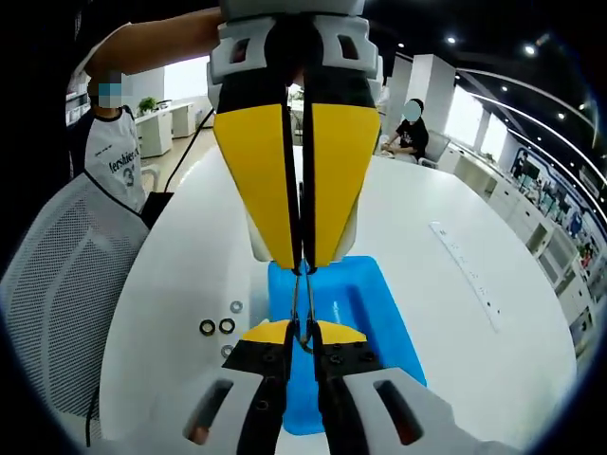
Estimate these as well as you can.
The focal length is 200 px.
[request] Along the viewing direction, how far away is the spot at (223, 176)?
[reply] 445 mm.
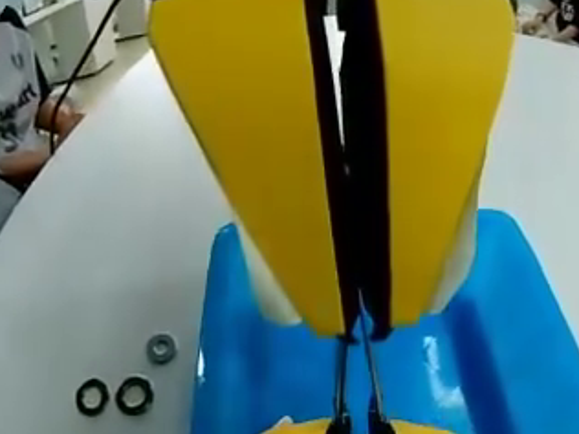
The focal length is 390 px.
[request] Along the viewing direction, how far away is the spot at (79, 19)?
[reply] 2539 mm.
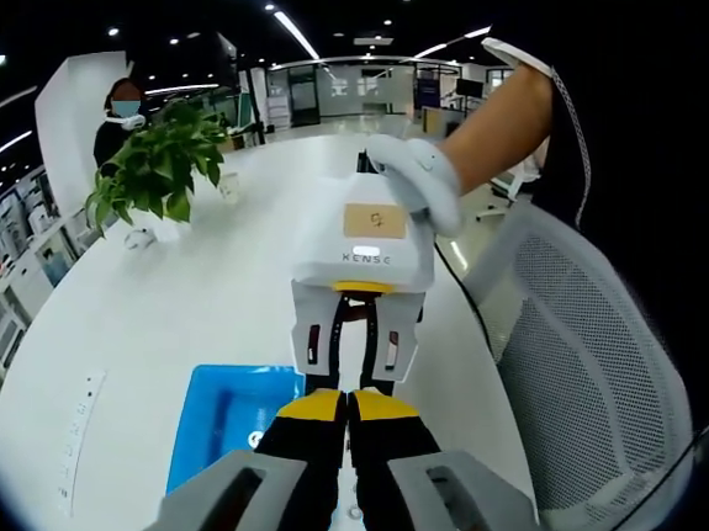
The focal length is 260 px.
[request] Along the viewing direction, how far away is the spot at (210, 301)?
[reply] 375 mm.
